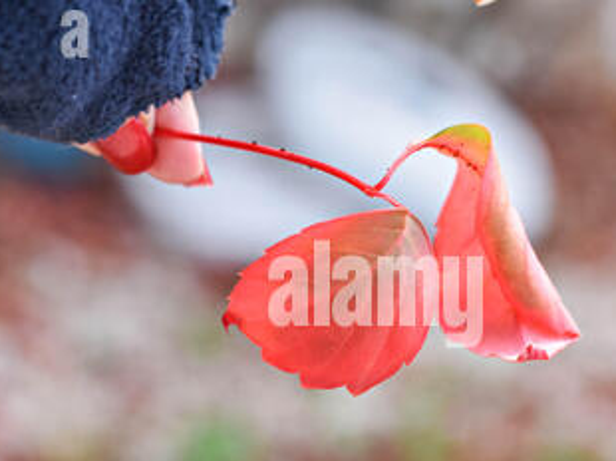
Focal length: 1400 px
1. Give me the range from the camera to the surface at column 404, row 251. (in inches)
Approximately 10.5 inches.
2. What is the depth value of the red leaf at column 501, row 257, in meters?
The camera is 0.261 meters from the red leaf at column 501, row 257.
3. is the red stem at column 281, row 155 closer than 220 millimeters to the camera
no
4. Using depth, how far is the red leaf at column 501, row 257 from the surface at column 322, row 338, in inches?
Best guess: 1.5 inches.
